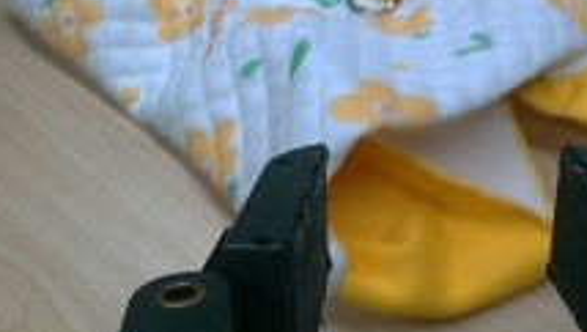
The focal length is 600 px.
Input: Identify the one closer to the camera: the point at (x=196, y=6) or the point at (x=412, y=146). Reply in plain English.
Output: I'd say the point at (x=412, y=146).
Input: Between the point at (x=196, y=6) and the point at (x=453, y=135), how far is it? Reply in plain English.
Output: That's roughly 0.113 m.
Input: How far is the point at (x=292, y=89) to the point at (x=89, y=267)? Reply in plain English.
Output: My estimate is 0.083 m.
Input: Now find how far the point at (x=61, y=297) is from the point at (x=294, y=78). Reply in plain English.
Output: That's roughly 0.095 m.
Input: Can you tell how far the point at (x=89, y=267) is from the camera? Reply in plain English.
Output: I'd estimate 0.196 m.
Input: what depth is the point at (x=294, y=78) at
Reply in plain English.
Output: It's roughly 0.182 m from the lens.
